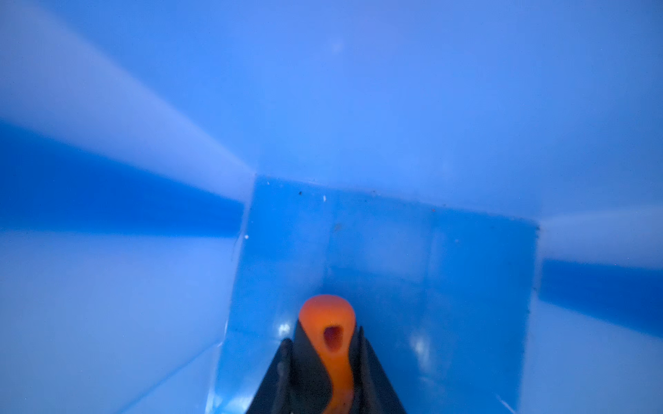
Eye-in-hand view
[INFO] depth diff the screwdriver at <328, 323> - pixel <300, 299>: -2.2 cm
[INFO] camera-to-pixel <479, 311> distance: 9.4 cm
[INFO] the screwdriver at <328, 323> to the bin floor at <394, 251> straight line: 3.9 cm
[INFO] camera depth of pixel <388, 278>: 9.9 cm
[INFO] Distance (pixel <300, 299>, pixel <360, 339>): 3.0 cm
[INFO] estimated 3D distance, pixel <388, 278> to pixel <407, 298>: 1.1 cm
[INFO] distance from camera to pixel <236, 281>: 10.6 cm
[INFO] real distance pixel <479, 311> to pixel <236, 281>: 10.4 cm
